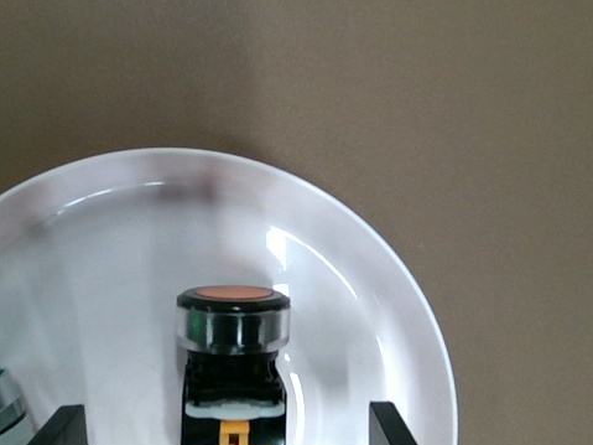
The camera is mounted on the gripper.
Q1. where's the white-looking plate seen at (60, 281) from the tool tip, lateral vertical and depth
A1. Left by 5.2cm, up by 4.7cm, back by 0.9cm.

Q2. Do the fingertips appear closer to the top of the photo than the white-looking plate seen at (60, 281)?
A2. No.

